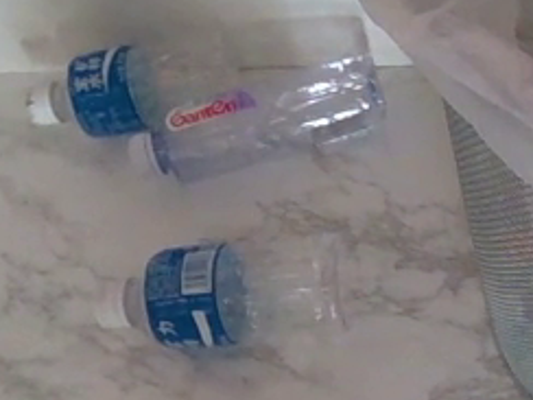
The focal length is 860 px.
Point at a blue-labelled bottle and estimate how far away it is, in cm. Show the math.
Location: (239, 291)
Endpoints: (98, 305), (338, 286)
Span in pixels = √((338 − 98)² + (305 − 286)²) = 241 px
True span ≈ 15.4 cm
Depth = focal length × true span ÷ span in pixels = 860 × 15.4 ÷ 241 = 55.0 cm
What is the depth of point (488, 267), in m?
0.422
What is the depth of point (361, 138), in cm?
61.9
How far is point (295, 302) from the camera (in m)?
0.561
